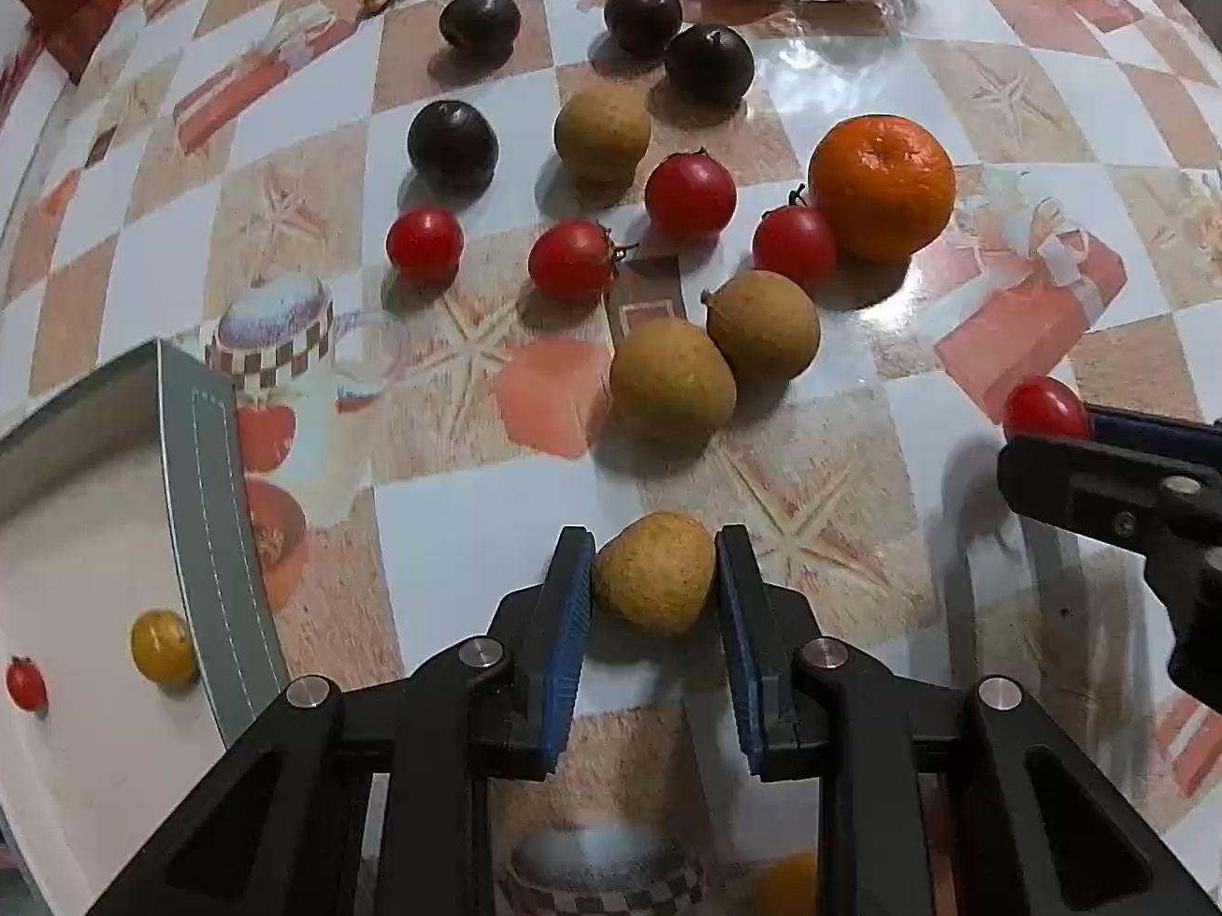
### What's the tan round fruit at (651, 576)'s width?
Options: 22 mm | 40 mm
22 mm

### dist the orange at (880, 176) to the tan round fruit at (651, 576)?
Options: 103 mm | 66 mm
103 mm

